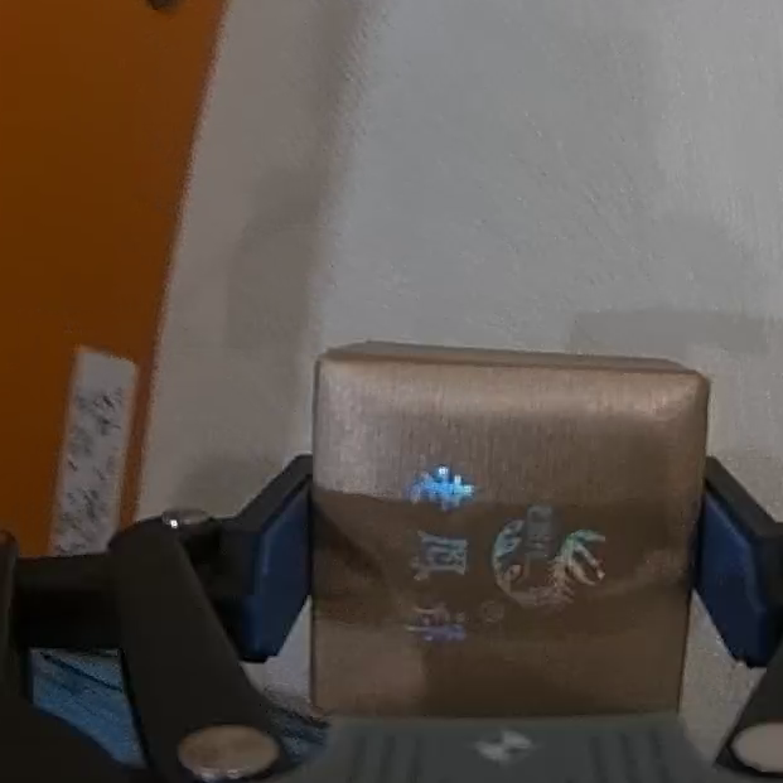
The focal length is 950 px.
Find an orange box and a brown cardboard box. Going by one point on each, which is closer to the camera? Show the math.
Orange box: pixel (23, 307), depth ≈ 18.9 cm
Brown cardboard box: pixel (507, 511), depth ≈ 11.6 cm
Comparison: 11.6 < 18.9
Answer: brown cardboard box
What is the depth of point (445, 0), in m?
0.292
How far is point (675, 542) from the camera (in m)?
0.117
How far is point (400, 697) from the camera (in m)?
0.116
